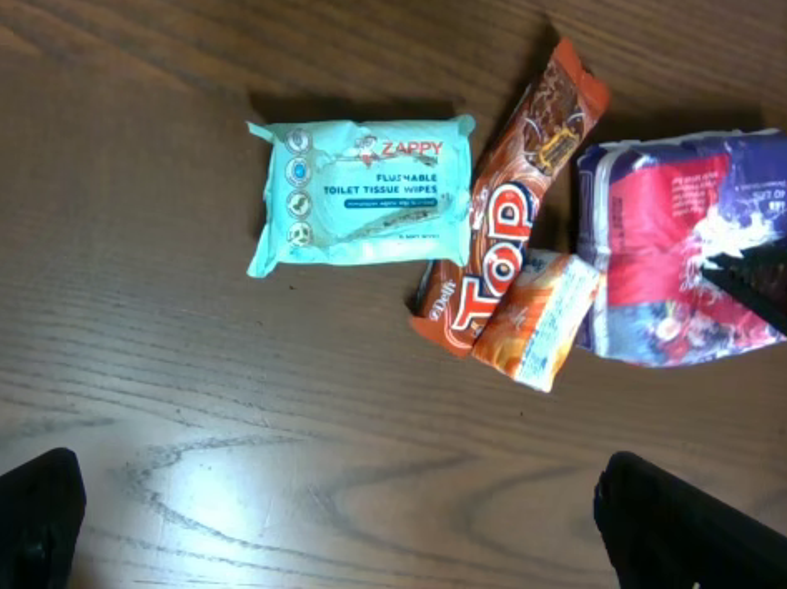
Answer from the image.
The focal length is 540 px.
### How much higher or lower than the tool line is the red-brown snack packet near (559,108), as seen by the wrist camera?
A) 1.3 inches up
B) 1.3 inches down
A

### How big is the gap between the gripper tips and the small orange packet near (523,345)?
A) 4.8 inches
B) 8.6 inches
C) 2.7 inches
D) 15.4 inches
B

### what correction lines the end effector up with the teal wipes pack near (368,180)? horizontal and vertical
0.6 inches right, 0.1 inches up

### Exercise: find the lateral displacement from the fingertips to the red-brown snack packet near (559,108).
A) 4.7 inches right
B) 4.7 inches left
A

### From the tips of the fingers, how far forward along the approach axis is the red-brown snack packet near (559,108)?
A) 6.6 inches
B) 9.2 inches
B

